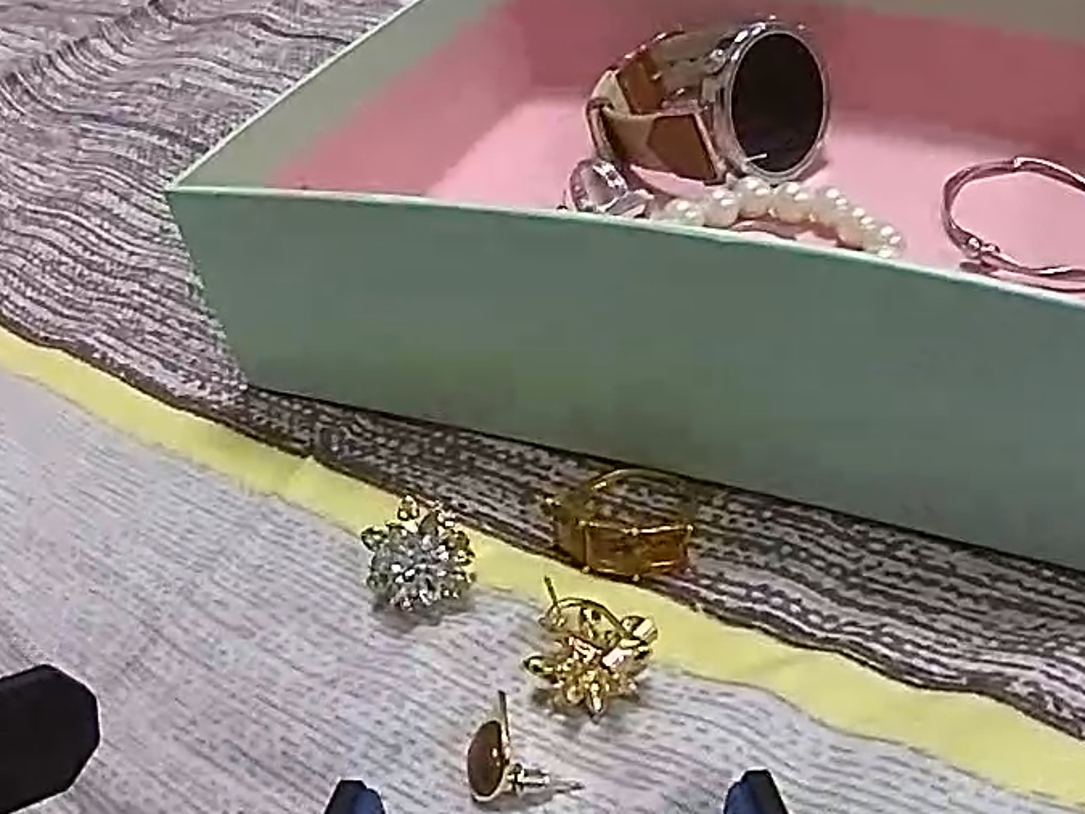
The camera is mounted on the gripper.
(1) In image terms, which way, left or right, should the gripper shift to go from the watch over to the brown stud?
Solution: Left
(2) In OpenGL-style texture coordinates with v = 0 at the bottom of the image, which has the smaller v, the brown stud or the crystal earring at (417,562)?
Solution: The brown stud
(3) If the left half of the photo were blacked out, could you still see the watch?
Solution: Yes
